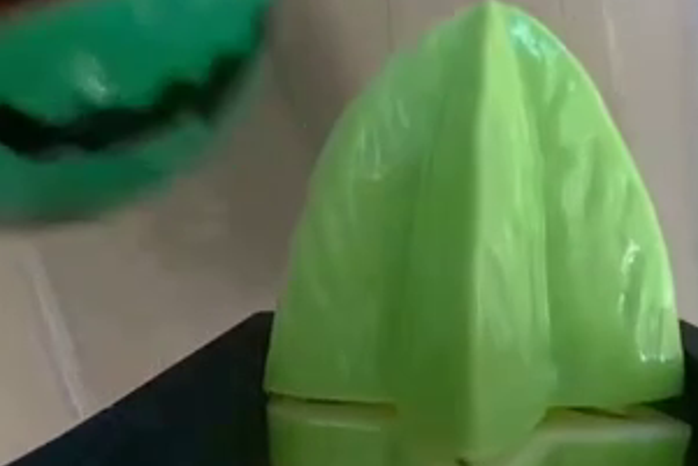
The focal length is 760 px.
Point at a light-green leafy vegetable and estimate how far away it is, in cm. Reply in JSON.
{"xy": [476, 258], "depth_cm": 7.6}
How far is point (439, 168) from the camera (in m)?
0.08
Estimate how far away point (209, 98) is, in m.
0.08
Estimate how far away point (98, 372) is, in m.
0.13
